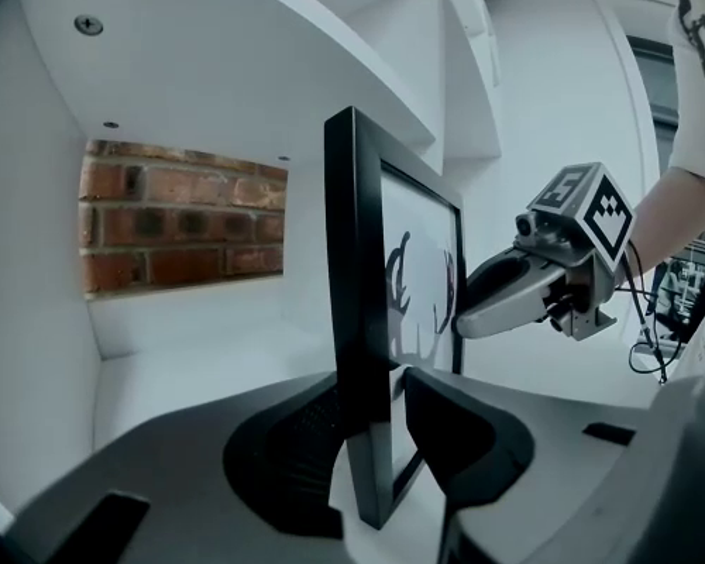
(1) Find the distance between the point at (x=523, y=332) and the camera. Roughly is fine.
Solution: 62 cm
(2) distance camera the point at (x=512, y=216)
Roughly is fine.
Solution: 64 cm
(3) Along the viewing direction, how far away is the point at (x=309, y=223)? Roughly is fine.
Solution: 28 cm
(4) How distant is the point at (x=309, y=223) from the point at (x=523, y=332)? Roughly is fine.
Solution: 79 cm
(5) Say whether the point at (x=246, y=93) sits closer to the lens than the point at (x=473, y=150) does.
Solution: yep
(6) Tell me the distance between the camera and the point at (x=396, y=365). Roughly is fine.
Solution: 10 cm
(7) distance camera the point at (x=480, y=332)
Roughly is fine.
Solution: 16 cm
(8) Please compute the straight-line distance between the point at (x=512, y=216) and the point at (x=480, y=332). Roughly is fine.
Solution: 74 cm
